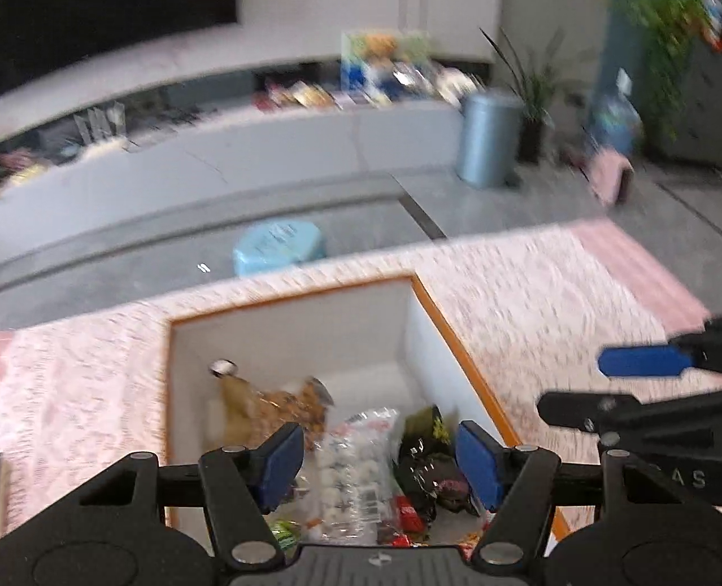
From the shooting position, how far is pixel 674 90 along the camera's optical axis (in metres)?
1.88

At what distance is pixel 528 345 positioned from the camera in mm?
457

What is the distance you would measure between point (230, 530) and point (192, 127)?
1713 millimetres

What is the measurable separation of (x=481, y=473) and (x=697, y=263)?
1.87 m

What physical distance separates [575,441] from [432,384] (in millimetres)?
159

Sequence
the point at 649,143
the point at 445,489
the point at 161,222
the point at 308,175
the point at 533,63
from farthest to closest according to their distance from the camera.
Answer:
the point at 649,143, the point at 533,63, the point at 308,175, the point at 161,222, the point at 445,489

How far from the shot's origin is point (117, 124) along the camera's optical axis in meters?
1.44

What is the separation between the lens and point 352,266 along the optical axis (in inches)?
22.55

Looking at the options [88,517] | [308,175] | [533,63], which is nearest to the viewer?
[88,517]

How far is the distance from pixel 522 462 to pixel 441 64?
2074mm

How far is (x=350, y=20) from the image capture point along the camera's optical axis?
1.55 m

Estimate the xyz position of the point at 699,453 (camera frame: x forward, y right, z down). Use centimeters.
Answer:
(8.5, 9.7, 4.4)

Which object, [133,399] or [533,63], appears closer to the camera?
[133,399]

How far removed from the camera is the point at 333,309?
36.4cm

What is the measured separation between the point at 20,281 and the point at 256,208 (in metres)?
1.04

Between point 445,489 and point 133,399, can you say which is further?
point 133,399

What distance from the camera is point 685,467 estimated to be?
8.9 cm

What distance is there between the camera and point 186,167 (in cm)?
150.2

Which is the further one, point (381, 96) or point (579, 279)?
point (381, 96)

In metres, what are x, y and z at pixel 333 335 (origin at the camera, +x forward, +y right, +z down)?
(0.382, -0.025, 0.038)

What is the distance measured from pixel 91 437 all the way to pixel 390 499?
0.31 m

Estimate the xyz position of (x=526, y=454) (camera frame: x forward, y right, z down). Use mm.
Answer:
(96, 42, 40)

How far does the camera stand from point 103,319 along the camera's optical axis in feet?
1.62
